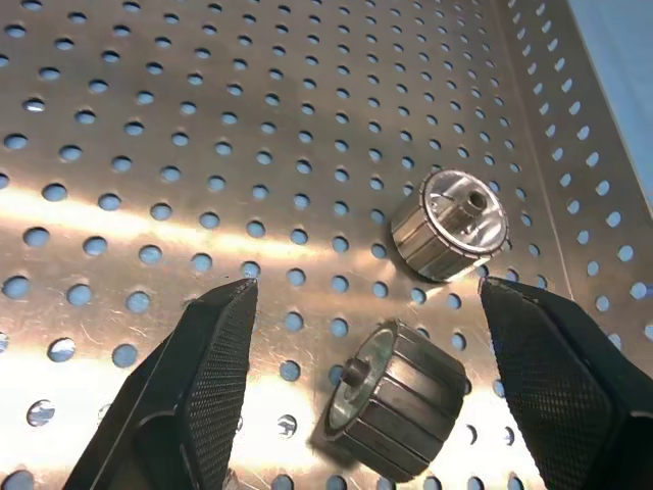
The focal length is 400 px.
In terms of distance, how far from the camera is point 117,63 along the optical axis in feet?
0.567

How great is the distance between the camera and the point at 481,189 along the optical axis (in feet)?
0.536

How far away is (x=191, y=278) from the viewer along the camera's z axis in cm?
14.5

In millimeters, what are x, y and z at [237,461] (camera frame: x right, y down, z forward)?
(-27, 67, 124)

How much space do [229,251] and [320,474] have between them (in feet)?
0.272

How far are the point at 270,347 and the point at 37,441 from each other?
72 mm

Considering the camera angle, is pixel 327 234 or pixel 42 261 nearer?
pixel 42 261

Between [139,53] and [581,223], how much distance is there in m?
0.228

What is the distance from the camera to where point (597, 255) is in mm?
194

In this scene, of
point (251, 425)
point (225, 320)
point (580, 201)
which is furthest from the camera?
point (580, 201)

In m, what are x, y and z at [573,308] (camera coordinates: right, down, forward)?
(0.050, 0.013, 0.080)

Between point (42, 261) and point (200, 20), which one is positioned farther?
point (200, 20)

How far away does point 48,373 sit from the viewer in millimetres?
119

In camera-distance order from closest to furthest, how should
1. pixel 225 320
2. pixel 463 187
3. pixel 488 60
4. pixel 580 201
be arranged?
pixel 225 320 < pixel 463 187 < pixel 580 201 < pixel 488 60

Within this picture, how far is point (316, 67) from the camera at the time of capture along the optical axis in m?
0.209

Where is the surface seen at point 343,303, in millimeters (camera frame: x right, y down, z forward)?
(8, 23, 158)

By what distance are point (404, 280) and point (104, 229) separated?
0.118 metres

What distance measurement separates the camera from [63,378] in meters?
0.120

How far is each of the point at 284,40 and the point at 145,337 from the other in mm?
163

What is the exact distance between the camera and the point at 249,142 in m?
0.176

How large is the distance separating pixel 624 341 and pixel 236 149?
192 mm

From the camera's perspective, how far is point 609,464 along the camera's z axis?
61 millimetres

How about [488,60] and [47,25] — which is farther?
[488,60]
